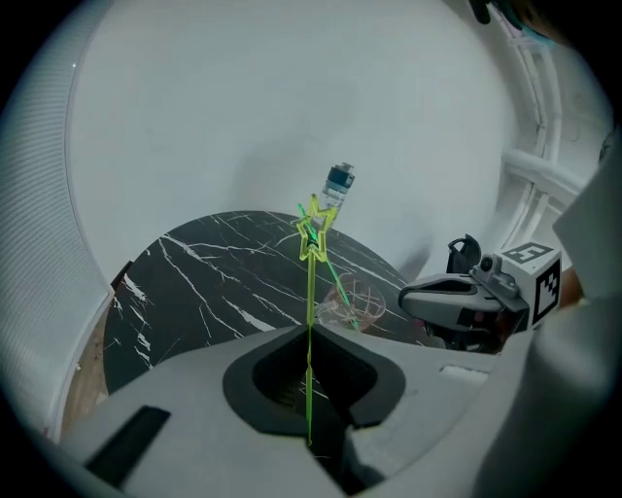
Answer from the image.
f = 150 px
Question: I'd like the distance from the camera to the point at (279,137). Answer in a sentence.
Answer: That's 0.52 m.

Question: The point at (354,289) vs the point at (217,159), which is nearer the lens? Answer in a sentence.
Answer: I'd say the point at (354,289).

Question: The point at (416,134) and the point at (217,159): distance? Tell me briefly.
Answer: Just about 1.00 m.

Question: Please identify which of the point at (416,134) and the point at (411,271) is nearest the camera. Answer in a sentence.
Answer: The point at (416,134) is in front.

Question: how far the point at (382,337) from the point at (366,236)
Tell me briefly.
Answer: Somewhere around 0.73 m.

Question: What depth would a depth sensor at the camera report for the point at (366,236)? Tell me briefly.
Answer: 0.90 m from the camera.

